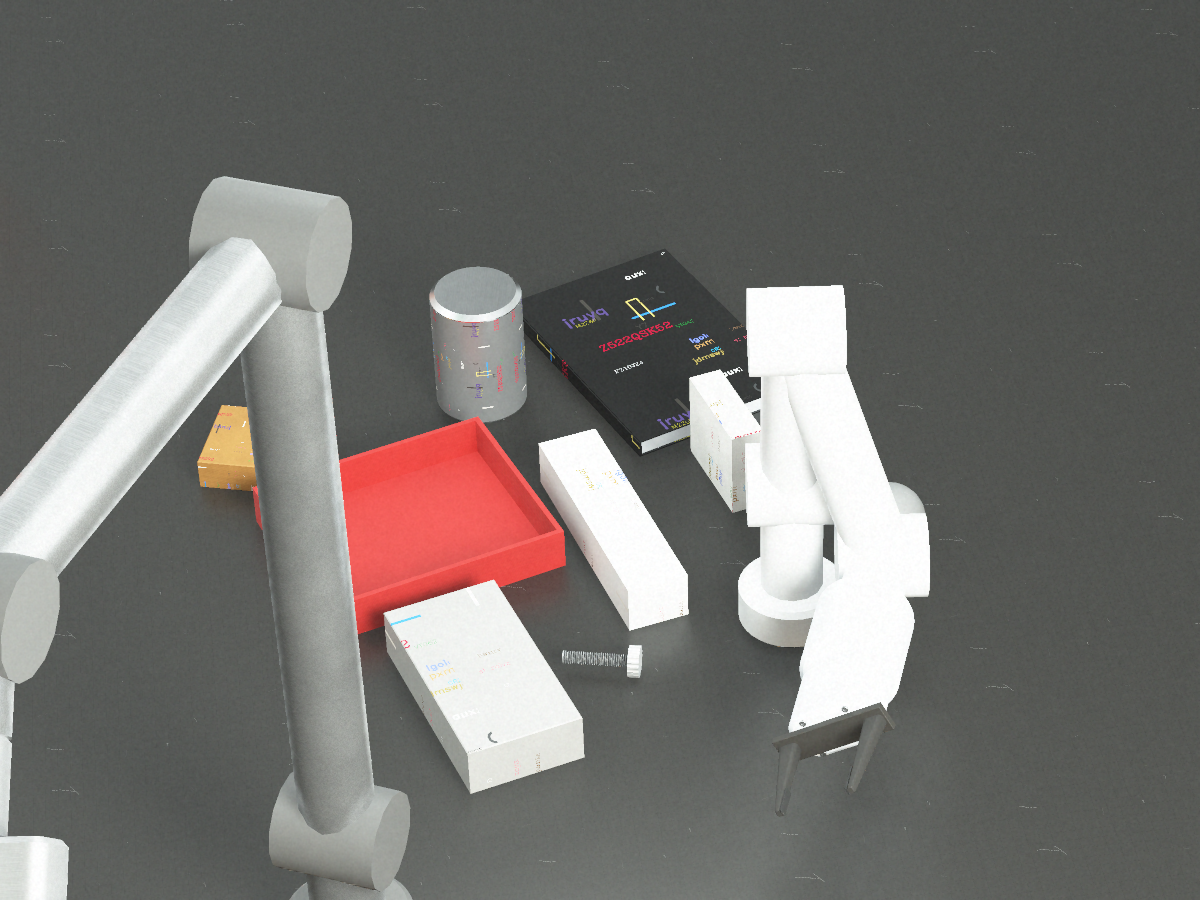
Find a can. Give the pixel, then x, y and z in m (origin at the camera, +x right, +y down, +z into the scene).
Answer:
[478,344], at (-0.097, -0.084, 2.872)

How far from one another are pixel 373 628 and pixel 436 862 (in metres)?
0.26

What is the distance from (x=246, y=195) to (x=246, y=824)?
2.114ft

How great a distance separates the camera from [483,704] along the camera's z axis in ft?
8.54

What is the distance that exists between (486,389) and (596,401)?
9.4 cm

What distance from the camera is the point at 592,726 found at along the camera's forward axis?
264.1 centimetres

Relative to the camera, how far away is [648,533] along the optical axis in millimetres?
2748

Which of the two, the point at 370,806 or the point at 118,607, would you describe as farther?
the point at 118,607

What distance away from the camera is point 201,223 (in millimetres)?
2077

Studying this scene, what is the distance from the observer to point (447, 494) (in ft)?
9.36

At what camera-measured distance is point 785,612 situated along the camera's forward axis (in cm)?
268.0

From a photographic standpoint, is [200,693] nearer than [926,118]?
Yes

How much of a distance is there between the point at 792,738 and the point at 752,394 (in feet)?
1.61

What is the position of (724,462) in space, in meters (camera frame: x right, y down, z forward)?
(0.097, 0.010, 2.813)

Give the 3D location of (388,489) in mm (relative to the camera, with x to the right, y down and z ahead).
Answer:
(-168, 31, 2860)

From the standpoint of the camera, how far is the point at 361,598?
2710mm

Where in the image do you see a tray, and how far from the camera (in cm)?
(439, 520), 282.7 cm

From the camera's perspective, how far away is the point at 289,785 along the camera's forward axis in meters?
2.39

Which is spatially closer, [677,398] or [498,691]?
[498,691]
